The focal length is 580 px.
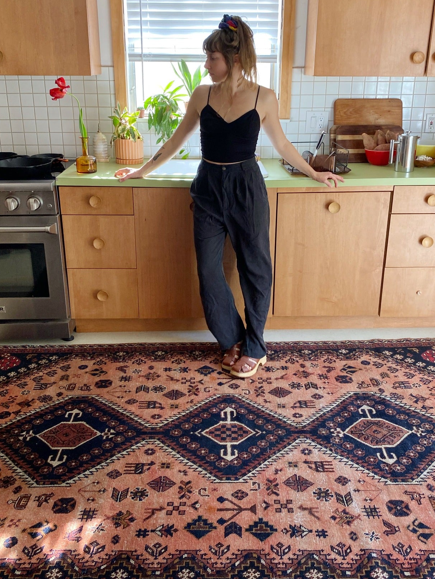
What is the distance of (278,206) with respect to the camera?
288cm

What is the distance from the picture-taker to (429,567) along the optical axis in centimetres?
180

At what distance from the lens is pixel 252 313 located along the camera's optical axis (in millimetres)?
2748

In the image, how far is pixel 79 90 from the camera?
10.5 feet

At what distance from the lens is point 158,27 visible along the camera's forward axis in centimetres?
314

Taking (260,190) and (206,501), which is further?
(260,190)

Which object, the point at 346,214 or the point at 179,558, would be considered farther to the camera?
the point at 346,214

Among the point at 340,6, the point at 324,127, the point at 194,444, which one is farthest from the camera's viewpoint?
the point at 324,127

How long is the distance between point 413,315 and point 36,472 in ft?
6.81

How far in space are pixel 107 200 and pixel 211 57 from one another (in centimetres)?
89

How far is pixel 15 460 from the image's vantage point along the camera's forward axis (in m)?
2.24

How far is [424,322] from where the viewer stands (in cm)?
325

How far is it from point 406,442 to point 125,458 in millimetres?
1115

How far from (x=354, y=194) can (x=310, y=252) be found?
1.21 ft

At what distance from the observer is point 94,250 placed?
2970mm

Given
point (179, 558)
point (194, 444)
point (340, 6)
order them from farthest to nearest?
point (340, 6), point (194, 444), point (179, 558)

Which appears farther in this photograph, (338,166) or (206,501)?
(338,166)

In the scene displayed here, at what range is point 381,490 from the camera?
2.09 m

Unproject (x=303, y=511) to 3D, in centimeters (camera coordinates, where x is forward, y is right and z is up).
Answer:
(199, 29, -76)

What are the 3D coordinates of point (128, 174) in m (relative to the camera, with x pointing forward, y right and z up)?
(2.83, -0.44, 0.57)

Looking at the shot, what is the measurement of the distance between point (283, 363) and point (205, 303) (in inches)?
20.3

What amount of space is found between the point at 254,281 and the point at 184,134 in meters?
0.77

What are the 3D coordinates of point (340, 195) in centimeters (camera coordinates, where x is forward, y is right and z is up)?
(287, 62, 47)
